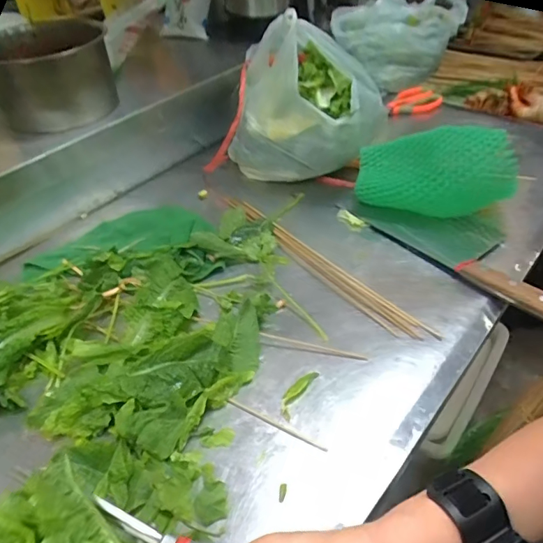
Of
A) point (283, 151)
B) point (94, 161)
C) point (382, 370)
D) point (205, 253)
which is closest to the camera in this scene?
point (382, 370)

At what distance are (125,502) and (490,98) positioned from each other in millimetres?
1035

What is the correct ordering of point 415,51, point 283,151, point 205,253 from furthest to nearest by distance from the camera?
1. point 415,51
2. point 283,151
3. point 205,253

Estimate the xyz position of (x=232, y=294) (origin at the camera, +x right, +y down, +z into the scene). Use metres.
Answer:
(-0.050, 0.029, 0.601)

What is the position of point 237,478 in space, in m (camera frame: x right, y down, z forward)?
(-0.031, 0.189, 0.423)

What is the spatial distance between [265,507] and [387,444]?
12.6 cm

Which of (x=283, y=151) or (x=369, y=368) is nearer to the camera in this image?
(x=369, y=368)

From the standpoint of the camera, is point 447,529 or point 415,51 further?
point 415,51

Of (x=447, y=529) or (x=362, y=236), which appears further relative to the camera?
(x=362, y=236)

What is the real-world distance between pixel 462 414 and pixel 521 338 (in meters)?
0.43

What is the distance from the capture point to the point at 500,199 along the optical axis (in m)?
0.64

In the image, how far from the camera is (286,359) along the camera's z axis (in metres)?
0.53

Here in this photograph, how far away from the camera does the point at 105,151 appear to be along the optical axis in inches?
32.78

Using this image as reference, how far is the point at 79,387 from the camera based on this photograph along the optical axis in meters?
0.47

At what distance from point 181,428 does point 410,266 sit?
0.35 m

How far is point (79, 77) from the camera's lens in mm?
712

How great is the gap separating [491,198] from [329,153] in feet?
0.80

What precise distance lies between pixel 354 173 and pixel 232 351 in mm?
401

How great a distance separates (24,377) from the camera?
52.1 centimetres

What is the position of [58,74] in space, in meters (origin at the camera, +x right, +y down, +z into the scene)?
(-0.314, -0.291, 0.693)

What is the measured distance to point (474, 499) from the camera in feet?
0.94

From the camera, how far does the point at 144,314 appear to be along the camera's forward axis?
553mm

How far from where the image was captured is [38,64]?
67.0 centimetres
